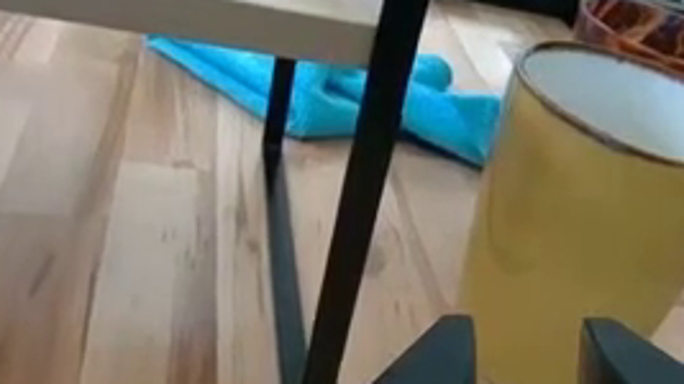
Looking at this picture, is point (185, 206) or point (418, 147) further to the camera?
point (418, 147)

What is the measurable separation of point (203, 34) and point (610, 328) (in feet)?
0.44

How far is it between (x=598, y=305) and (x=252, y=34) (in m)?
0.16

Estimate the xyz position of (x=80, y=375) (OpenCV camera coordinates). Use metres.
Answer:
(-0.085, 0.061, 0.288)

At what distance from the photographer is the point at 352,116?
0.47 m

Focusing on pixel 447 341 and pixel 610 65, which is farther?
pixel 610 65

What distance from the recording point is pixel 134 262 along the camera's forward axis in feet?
1.12

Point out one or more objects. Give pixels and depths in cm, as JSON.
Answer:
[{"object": "mug", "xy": [613, 234], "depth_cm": 26.7}]

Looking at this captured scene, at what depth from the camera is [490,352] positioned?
12.51 inches

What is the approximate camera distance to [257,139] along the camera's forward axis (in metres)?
0.44

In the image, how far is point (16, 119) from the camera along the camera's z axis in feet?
1.36

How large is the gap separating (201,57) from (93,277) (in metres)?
0.20

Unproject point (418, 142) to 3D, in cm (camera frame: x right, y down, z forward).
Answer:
(4.6, -2.9, 48.2)

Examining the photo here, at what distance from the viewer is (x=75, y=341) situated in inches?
11.82

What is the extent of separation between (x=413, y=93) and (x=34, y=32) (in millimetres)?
215

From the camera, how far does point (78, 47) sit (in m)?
0.49

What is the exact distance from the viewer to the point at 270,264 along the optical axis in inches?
14.10

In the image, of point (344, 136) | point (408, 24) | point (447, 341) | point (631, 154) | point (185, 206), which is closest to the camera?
point (447, 341)
